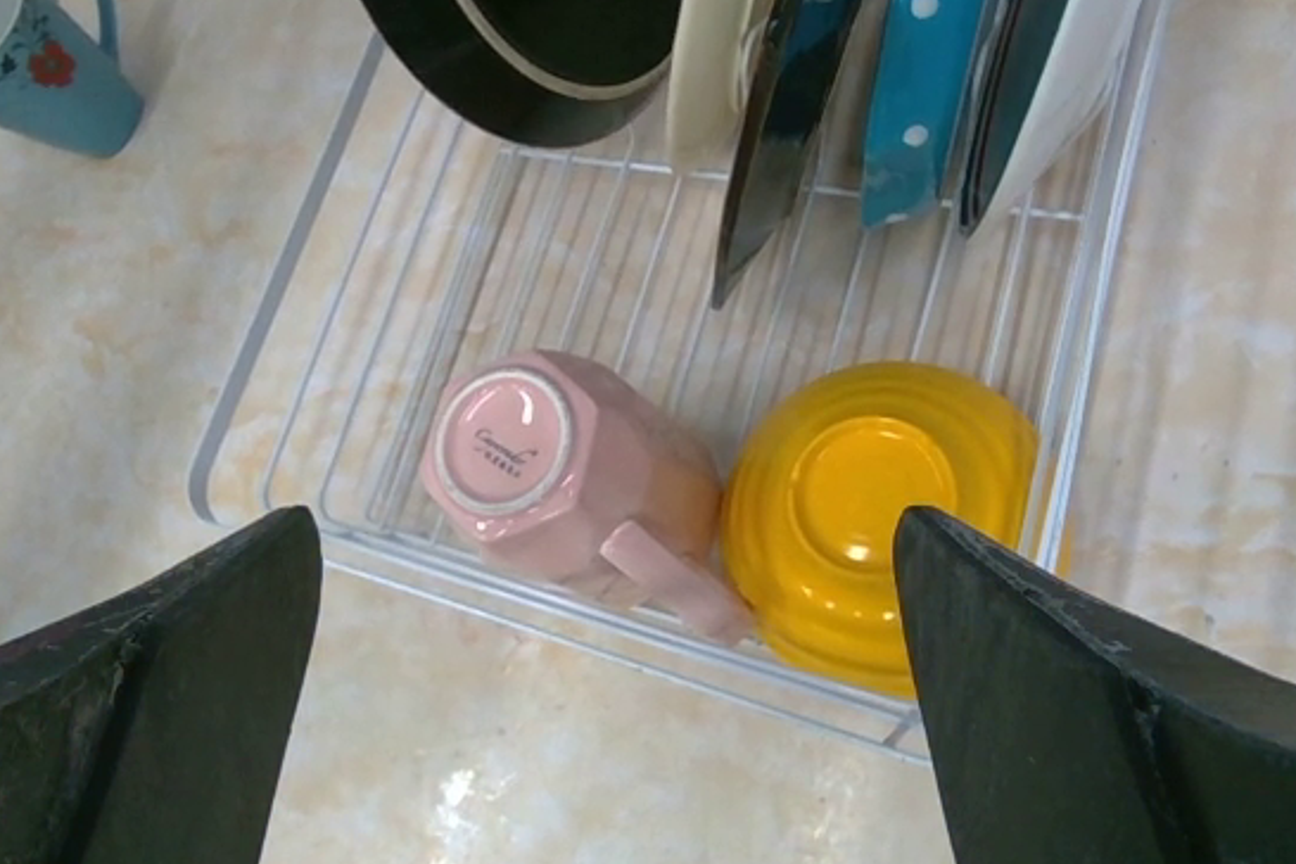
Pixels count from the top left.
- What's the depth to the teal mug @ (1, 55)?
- 55.2 cm
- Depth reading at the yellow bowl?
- 34.4 cm
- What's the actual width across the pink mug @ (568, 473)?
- 6.9 cm
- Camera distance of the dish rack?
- 52.3 cm
